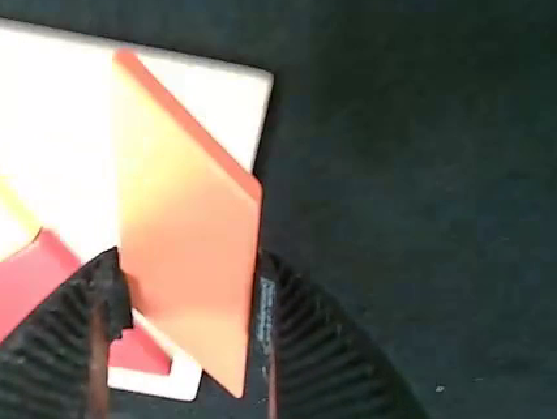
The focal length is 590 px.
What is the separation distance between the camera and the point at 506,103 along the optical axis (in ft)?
0.563

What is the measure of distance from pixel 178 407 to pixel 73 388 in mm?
145

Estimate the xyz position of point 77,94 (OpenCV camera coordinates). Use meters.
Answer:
(-0.057, -0.033, 0.163)

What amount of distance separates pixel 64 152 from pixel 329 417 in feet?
0.394

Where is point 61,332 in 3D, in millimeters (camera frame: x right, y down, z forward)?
(-36, 21, 98)

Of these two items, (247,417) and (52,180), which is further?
(247,417)

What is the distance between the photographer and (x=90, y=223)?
7.23 inches

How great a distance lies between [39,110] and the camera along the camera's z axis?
165mm

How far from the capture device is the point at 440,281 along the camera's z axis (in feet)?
0.652

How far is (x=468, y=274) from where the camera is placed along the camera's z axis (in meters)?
0.198

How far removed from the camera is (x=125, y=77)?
3.79 inches

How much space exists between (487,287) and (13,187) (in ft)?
0.505

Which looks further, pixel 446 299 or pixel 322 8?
pixel 446 299

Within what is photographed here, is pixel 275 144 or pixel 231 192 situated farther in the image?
pixel 275 144

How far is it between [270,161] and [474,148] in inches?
2.30

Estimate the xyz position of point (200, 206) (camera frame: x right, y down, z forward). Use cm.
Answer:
(-1.4, 0.0, 10.8)

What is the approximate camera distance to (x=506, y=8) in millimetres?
159

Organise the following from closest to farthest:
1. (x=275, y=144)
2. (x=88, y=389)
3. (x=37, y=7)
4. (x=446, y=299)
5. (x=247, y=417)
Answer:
(x=88, y=389) < (x=37, y=7) < (x=275, y=144) < (x=446, y=299) < (x=247, y=417)

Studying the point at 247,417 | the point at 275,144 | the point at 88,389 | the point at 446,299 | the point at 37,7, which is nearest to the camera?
the point at 88,389

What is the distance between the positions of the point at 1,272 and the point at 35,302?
15mm

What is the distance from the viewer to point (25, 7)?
0.153 m

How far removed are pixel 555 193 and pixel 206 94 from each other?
0.353ft

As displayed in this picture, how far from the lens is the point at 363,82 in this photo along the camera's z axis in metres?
0.166
